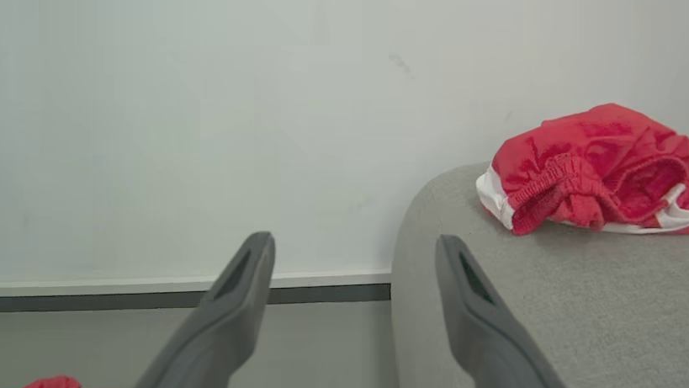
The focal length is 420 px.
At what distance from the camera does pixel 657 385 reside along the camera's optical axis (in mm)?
209

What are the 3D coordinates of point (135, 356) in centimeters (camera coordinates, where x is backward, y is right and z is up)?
(-69.2, -35.9, -27.7)

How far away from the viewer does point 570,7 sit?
0.538m

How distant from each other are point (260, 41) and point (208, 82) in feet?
0.316

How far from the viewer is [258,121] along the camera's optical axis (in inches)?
24.38

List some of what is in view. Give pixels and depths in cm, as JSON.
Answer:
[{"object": "garment", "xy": [598, 170], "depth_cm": 31.8}, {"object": "seat", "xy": [664, 347], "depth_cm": 22.7}]

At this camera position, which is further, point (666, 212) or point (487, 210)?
point (487, 210)

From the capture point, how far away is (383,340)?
694 millimetres

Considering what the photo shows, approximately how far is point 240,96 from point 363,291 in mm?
404

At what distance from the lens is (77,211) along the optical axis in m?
0.696

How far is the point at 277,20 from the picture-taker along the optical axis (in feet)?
1.822

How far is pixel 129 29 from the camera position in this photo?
1.845 feet

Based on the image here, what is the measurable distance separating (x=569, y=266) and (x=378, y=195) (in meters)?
0.396

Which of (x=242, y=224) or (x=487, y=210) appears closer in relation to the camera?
(x=487, y=210)

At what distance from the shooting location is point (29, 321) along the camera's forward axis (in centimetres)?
77.6

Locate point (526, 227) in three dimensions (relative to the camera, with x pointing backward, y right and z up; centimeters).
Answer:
(-34.0, 15.3, -2.8)

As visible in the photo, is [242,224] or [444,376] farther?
[242,224]

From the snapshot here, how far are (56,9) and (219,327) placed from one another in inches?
25.49
